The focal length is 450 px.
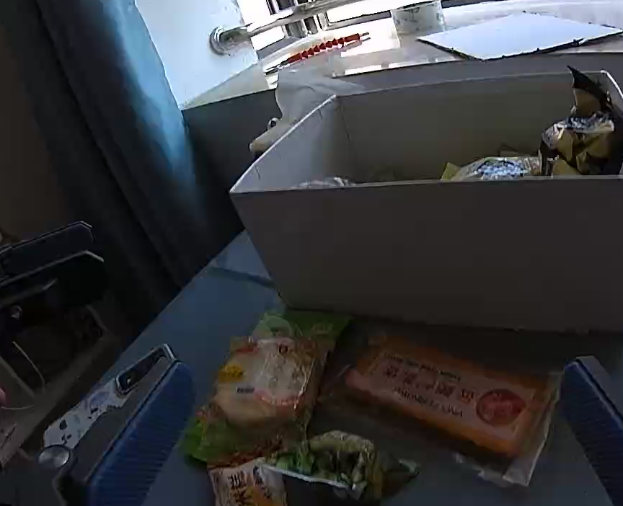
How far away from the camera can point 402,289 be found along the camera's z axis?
0.999ft

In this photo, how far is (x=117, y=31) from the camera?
606 mm

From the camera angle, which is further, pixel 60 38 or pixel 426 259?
pixel 60 38

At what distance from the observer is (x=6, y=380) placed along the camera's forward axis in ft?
2.73

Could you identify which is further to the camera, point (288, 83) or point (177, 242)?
point (177, 242)

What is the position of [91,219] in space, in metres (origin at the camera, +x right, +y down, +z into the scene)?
(-0.477, -0.067, 0.872)

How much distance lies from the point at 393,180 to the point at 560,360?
0.29 metres

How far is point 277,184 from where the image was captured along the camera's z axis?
0.39 m

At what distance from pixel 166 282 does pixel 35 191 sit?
44.4 cm

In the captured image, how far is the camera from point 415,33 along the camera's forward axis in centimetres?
69.2

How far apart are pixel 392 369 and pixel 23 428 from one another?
39.46 inches

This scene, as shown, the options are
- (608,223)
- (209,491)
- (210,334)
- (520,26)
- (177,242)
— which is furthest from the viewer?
(177,242)

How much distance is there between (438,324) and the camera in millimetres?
312

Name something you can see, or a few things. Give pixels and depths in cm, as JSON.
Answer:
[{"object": "grey open box", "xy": [451, 256], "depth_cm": 26.5}, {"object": "small green pack", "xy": [341, 463], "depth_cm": 21.0}, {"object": "orange bar pack", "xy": [451, 404], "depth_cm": 24.0}, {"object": "green-edged bread pack", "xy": [258, 385], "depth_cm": 28.1}]

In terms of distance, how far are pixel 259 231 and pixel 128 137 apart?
47.2cm

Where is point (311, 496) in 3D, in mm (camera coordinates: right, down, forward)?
(-4, 144, 237)

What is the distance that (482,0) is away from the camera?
0.84 m

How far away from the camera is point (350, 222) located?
11.32 inches
